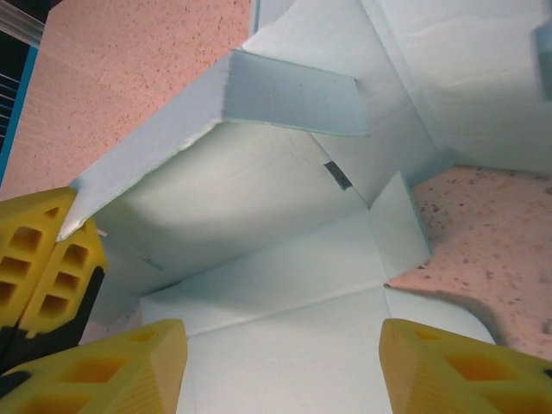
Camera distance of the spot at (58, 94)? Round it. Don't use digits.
Forty-eight centimetres
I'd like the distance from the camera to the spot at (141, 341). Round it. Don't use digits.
Eight centimetres
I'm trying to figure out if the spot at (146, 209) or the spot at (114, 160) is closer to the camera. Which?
The spot at (114, 160)
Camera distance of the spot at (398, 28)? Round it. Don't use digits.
Eleven centimetres
